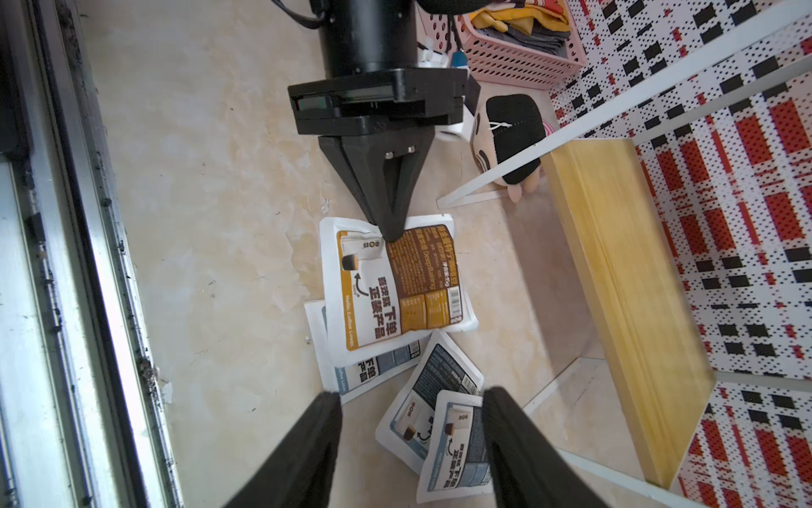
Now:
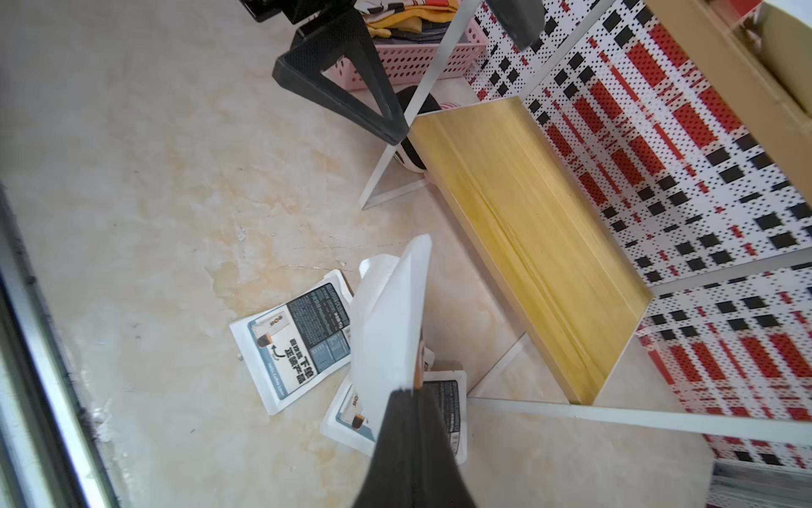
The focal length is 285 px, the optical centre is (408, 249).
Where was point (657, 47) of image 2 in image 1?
[773, 126]
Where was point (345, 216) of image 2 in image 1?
[423, 211]
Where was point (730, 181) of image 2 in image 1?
[802, 281]
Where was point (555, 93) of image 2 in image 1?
[640, 137]
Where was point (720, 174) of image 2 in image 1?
[793, 272]
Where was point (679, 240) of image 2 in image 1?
[724, 320]
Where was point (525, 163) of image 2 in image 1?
[632, 214]
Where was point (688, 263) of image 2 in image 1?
[725, 344]
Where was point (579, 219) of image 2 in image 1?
[669, 286]
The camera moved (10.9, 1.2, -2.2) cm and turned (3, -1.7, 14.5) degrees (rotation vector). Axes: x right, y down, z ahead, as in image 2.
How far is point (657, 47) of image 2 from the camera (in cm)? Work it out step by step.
In image 1: (773, 126)
Lens distortion: small, but non-square pixels can throw off triangulation
Depth ~ 43.3 cm
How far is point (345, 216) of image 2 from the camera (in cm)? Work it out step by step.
In image 1: (423, 211)
Lens distortion: small
Without the rotation = (423, 211) rotated by (-3, 1.7, -14.5) degrees = (423, 222)
Disparity in x = 423 - 345 = 78 px
Pixels from centre = 423 - 408 = 15 px
Depth = (focal length * move right - pixels from centre * move ahead) / disparity = (285 * 10.9 - 15 * (-2.2)) / 78 = (3106.5 - (-33)) / 78 = 3139.5 / 78 = 40.2 cm
